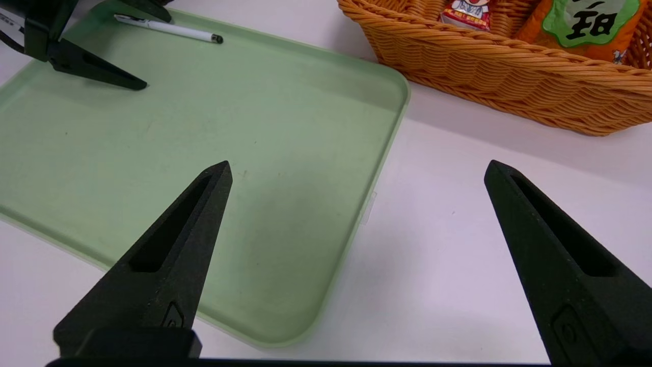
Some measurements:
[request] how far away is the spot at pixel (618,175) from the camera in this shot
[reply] Approx. 277 millimeters
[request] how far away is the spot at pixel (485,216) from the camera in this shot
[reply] Approx. 264 millimeters
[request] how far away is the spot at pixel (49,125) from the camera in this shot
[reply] Approx. 319 millimeters
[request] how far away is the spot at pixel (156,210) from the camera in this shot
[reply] Approx. 273 millimeters
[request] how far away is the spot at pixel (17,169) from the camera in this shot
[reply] Approx. 297 millimeters
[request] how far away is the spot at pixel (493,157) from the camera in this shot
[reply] Approx. 289 millimeters
